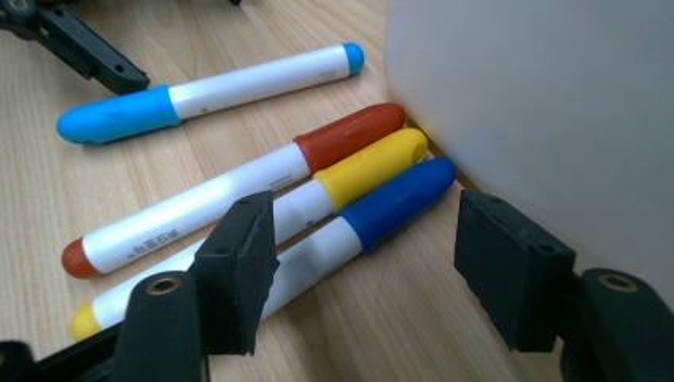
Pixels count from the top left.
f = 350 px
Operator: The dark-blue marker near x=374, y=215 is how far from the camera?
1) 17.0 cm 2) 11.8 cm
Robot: 2
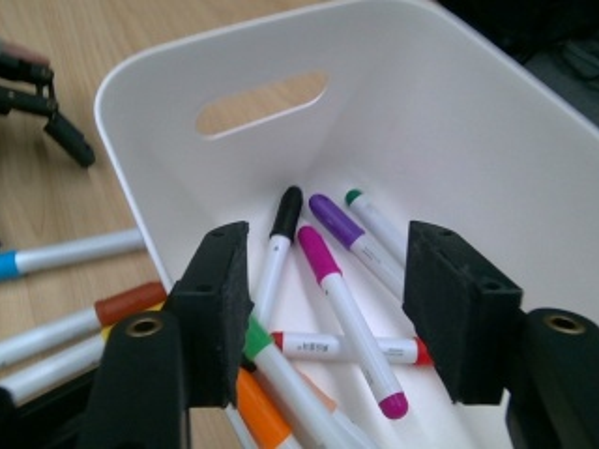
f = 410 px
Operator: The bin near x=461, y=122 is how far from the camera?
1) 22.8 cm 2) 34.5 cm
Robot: 1
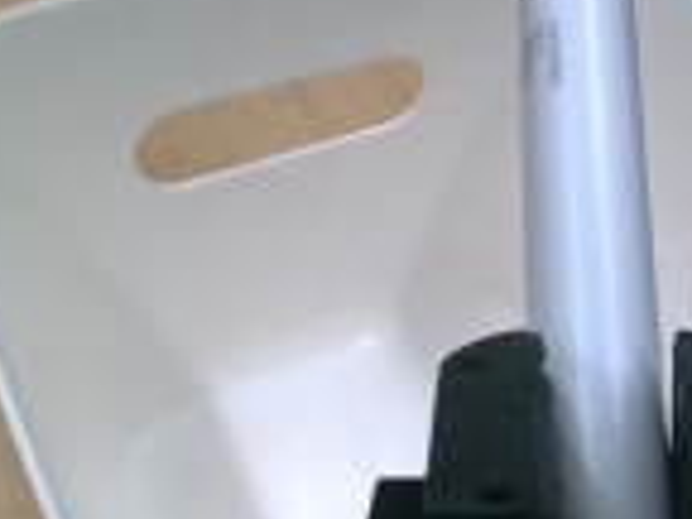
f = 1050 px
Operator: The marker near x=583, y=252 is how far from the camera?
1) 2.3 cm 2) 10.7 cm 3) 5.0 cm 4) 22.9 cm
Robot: 2
